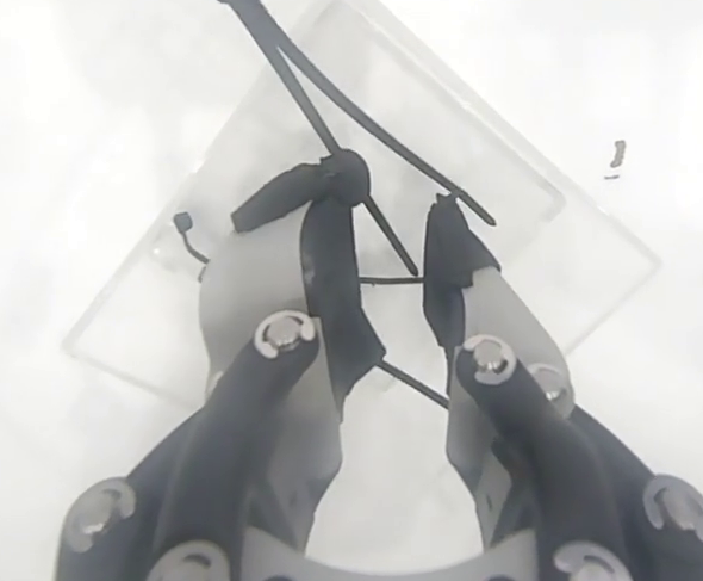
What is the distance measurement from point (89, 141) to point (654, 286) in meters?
0.174

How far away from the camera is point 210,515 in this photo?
7.3 centimetres

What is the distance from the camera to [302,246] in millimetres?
113

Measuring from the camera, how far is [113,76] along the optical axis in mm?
130

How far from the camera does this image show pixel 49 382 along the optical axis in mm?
174

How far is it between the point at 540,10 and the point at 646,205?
0.069 meters

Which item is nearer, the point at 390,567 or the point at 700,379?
the point at 700,379

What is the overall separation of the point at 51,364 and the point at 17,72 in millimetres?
84

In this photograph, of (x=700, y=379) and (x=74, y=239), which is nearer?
(x=74, y=239)

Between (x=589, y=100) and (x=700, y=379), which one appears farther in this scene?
(x=700, y=379)

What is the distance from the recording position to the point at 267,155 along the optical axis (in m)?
0.141

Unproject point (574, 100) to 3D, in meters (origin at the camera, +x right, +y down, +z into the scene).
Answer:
(0.063, -0.053, 0.137)

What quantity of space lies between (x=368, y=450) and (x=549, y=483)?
129mm

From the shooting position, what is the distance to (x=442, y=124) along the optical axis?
138 millimetres

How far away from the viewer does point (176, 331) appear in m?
0.167

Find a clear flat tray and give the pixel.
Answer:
[502, 164]

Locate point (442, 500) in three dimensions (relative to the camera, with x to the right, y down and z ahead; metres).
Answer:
(0.037, 0.078, 0.213)

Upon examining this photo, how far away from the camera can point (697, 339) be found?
0.591 feet
